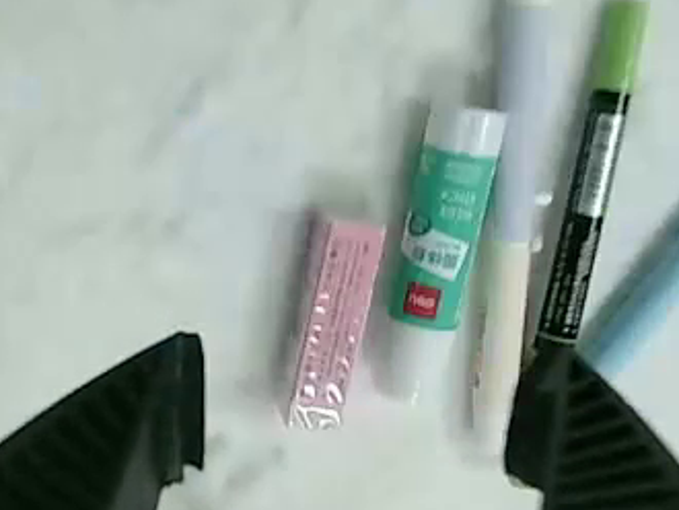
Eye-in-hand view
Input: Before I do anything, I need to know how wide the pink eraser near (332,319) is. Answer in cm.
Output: around 1.9 cm
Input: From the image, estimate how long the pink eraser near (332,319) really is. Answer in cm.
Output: around 6.1 cm
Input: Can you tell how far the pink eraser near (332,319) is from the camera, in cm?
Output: around 25.5 cm
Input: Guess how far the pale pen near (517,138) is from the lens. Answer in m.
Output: around 0.258 m
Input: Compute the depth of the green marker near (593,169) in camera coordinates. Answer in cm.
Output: around 26.0 cm
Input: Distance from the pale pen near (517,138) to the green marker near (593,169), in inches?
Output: around 0.9 in
